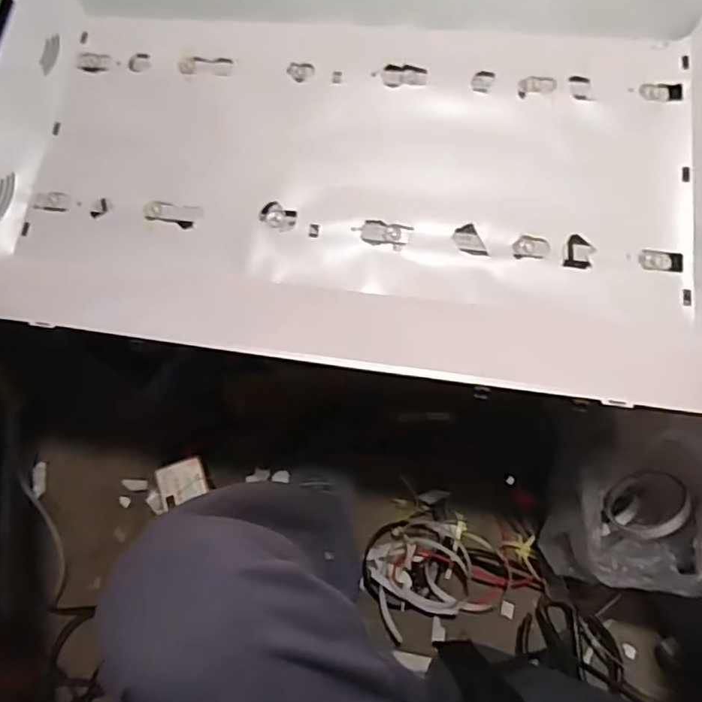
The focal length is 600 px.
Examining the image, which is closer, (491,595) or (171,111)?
(171,111)

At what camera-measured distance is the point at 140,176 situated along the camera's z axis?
55.5cm

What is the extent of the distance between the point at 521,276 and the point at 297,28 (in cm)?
32.2

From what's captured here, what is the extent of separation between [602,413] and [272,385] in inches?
14.60

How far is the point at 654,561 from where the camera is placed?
65.2 cm

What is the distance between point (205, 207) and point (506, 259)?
0.904 ft

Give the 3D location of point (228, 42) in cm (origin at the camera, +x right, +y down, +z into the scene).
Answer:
(-12.2, -30.9, 56.5)

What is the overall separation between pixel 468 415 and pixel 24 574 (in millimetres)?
560

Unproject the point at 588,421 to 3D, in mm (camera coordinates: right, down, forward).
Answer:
(233, 66, 622)

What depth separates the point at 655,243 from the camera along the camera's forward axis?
51.3cm

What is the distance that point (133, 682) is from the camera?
0.290m

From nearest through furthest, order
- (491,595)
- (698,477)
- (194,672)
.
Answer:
(194,672)
(698,477)
(491,595)

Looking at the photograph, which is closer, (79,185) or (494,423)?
(79,185)

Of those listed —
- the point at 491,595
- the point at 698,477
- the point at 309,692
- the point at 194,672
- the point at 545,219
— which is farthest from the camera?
the point at 491,595

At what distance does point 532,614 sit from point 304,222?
0.510 meters

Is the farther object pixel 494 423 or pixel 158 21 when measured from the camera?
pixel 494 423

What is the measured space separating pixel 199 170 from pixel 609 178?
37.1 cm

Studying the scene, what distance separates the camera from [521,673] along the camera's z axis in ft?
1.547

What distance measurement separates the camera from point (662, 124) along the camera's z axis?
0.528m

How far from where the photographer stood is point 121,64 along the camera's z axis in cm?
57.3

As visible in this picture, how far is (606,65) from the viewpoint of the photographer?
1.763ft

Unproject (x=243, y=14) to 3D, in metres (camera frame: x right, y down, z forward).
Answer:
(-0.107, -0.336, 0.560)

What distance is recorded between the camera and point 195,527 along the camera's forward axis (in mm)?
342
